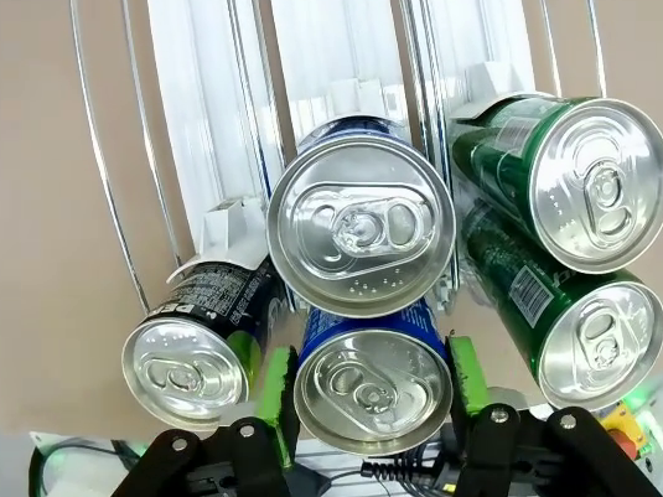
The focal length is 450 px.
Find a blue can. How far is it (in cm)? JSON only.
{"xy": [372, 387], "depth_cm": 13.5}
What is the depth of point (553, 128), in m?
0.109
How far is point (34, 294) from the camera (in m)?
0.295
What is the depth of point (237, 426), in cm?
11.1
